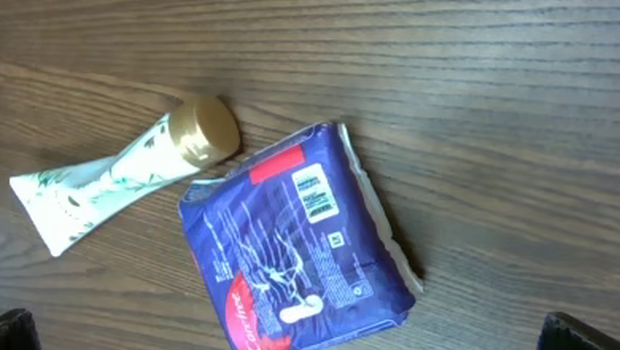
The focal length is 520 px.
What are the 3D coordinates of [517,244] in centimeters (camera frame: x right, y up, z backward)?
(13.0, -4.3, -33.3)

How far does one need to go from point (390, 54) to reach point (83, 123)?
26.6cm

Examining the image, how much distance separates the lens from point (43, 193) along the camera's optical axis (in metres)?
0.405

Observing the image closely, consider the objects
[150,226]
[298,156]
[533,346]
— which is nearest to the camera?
[298,156]

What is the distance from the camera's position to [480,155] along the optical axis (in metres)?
0.332

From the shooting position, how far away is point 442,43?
0.330 m

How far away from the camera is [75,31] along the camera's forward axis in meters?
0.422

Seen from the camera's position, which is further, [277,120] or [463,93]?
[277,120]

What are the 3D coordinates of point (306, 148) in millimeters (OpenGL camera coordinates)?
(-3, 16, -312)

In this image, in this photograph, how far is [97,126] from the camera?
42.7cm

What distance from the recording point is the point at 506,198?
0.331 metres

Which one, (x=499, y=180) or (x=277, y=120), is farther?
(x=277, y=120)

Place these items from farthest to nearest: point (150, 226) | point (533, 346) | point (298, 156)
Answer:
point (150, 226)
point (533, 346)
point (298, 156)

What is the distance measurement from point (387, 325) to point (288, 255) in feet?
0.234

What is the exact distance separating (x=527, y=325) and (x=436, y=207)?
9.2 cm

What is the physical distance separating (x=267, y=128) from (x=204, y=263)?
10.7 centimetres

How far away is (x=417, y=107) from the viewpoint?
341mm

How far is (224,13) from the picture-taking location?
0.376 meters

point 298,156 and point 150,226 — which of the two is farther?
point 150,226

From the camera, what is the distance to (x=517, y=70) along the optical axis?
1.046ft

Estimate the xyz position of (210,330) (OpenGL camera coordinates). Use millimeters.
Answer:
(-80, -124, -416)

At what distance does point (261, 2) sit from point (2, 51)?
26.1 cm

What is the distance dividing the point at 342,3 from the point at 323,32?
0.023m
